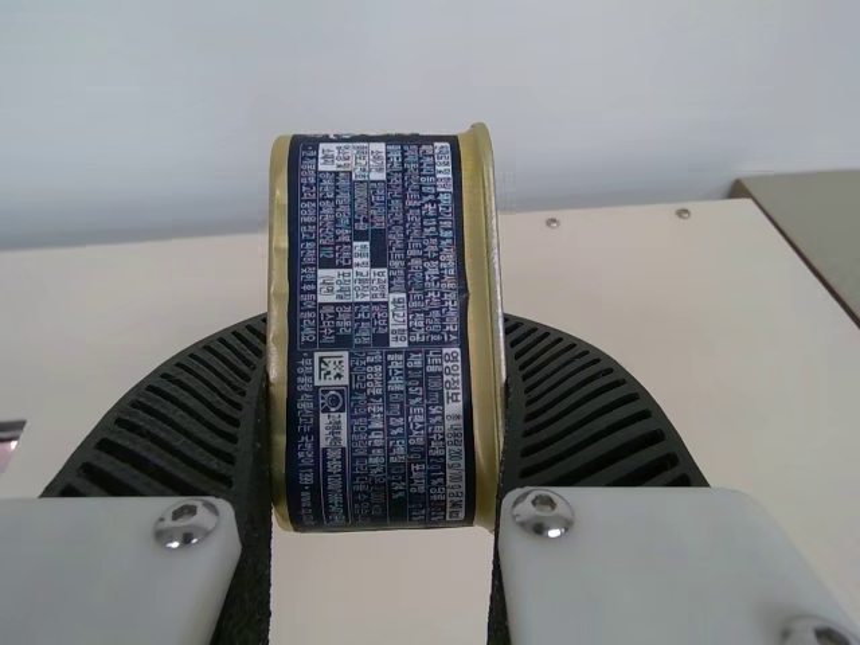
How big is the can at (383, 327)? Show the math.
Physical span: about 7.7 cm
Opposite edges: (377, 135), (391, 528)
Span in pixels = sqrt((391 - 377)^2 + (528 - 135)^2) = 393 px
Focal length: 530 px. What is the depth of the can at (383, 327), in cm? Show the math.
Depth = focal length * physical span / span in pixels = 530 * 7.7 / 393 = 10.4 cm
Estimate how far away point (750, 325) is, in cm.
45.1
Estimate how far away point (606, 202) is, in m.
0.600
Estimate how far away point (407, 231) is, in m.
0.105
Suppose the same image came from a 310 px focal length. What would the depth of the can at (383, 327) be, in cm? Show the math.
Depth = focal length * physical span / span in pixels = 310 * 7.7 / 393 = 6.1 cm
